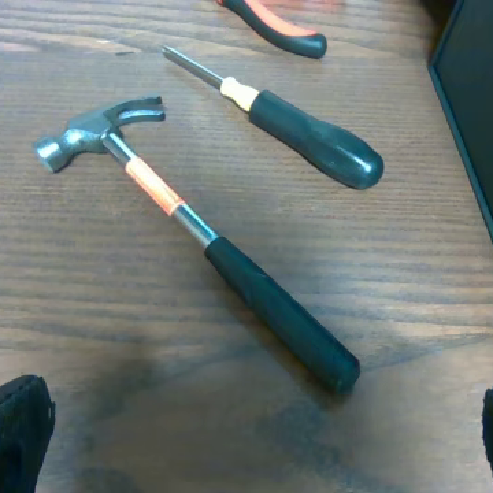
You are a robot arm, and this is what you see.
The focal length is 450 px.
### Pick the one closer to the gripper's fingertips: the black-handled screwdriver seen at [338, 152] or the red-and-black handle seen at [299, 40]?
black-handled screwdriver

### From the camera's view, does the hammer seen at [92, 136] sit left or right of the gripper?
left

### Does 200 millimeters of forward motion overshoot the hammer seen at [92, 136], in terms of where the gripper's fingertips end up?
yes

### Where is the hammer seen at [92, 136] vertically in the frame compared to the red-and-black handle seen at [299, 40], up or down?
down

